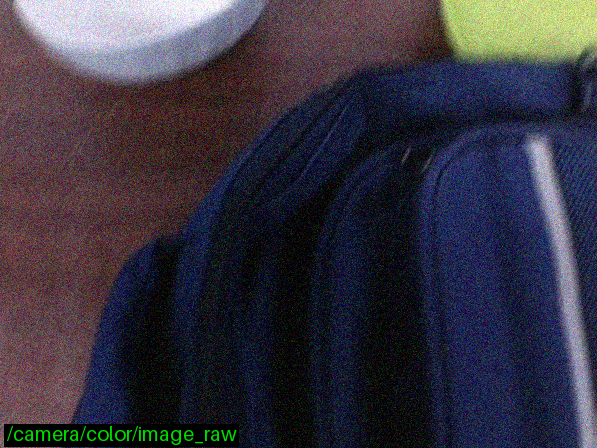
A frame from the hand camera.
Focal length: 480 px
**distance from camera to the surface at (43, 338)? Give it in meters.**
0.187

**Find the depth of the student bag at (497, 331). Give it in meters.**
0.123

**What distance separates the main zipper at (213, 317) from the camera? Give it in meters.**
0.092

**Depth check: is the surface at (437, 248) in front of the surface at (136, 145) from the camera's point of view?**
Yes.

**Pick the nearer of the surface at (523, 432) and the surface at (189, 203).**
surface at (523, 432)

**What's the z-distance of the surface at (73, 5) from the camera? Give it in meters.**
0.189

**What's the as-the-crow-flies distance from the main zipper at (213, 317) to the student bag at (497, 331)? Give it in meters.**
0.080

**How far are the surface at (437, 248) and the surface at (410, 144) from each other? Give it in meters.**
0.042

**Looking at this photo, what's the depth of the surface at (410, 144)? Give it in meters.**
0.154

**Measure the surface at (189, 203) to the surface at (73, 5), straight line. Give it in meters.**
0.110

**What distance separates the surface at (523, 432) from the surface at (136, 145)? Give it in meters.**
0.196

